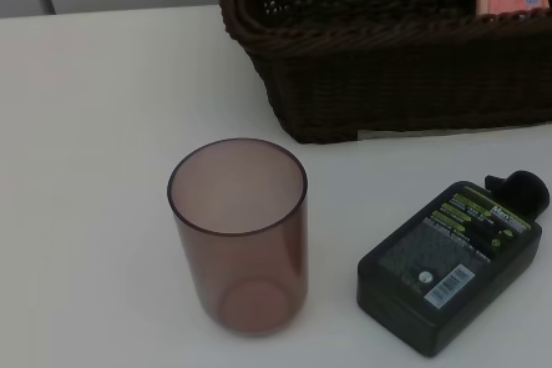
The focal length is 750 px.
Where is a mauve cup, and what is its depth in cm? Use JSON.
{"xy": [239, 235], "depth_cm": 35.9}
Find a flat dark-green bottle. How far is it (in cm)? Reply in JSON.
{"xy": [452, 262], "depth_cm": 43.3}
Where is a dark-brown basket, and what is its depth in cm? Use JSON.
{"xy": [447, 75], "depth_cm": 49.8}
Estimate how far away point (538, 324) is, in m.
0.454
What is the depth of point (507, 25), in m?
0.459
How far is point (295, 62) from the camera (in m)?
0.468
